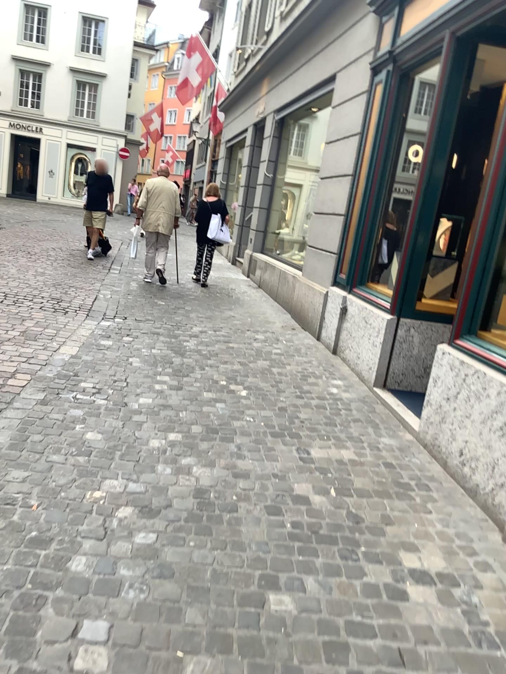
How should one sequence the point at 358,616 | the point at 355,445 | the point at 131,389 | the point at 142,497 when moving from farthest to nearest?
the point at 131,389
the point at 355,445
the point at 142,497
the point at 358,616

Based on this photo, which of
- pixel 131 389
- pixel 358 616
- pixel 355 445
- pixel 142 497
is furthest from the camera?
pixel 131 389

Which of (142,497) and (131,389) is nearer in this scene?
(142,497)

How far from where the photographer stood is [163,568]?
2074 mm

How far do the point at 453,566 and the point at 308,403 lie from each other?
1.85 meters

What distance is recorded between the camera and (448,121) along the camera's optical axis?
3996 millimetres

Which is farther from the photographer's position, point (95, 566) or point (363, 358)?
point (363, 358)

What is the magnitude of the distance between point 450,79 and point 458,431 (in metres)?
2.51

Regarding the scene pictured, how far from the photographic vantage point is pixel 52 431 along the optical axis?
303cm

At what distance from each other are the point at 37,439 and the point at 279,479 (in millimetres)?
1274

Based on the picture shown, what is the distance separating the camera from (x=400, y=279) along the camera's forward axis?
14.9 ft

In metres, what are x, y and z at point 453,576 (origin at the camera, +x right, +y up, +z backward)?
(0.82, -1.01, -2.28)

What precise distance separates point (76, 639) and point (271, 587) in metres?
0.71

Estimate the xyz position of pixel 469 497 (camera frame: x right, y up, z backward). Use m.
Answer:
(1.14, -0.89, -2.95)

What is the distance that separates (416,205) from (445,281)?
642 mm

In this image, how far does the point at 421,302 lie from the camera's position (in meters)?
4.36

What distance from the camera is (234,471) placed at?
2.91 m

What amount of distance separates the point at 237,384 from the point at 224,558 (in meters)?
2.14

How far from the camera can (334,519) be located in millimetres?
2588

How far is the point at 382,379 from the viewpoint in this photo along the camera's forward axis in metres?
4.52

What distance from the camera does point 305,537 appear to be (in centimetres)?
241

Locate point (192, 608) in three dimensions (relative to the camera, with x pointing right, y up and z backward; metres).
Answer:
(-0.20, -0.95, -1.90)

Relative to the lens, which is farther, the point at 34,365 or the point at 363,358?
the point at 363,358
